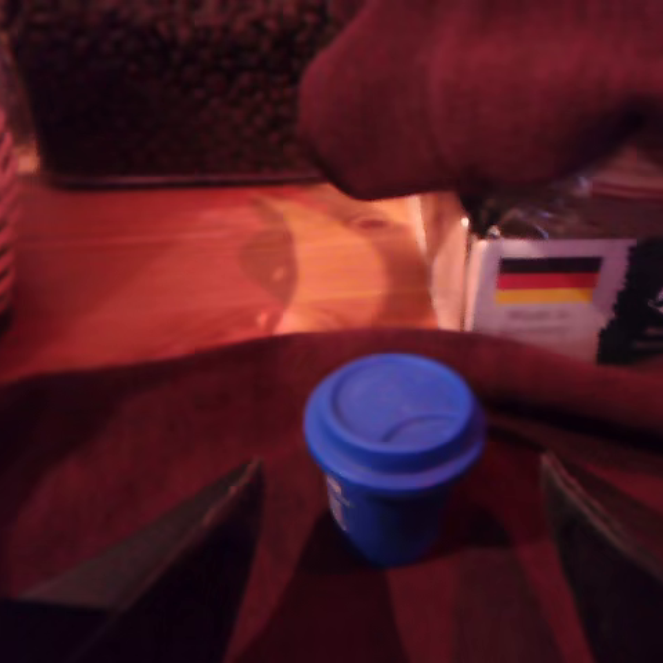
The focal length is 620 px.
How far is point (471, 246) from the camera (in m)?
0.160
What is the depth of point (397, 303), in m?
0.221
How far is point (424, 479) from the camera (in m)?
0.113
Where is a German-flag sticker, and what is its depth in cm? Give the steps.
Pixel: (526, 279)
Edges: (497, 281), (597, 281)
Size in pixels = 597 - 497 = 100 px
Real size ~ 2.6 cm
Distance from the camera = focal length * real size / size in pixels = 620 * 2.6 / 100 = 16.1 cm
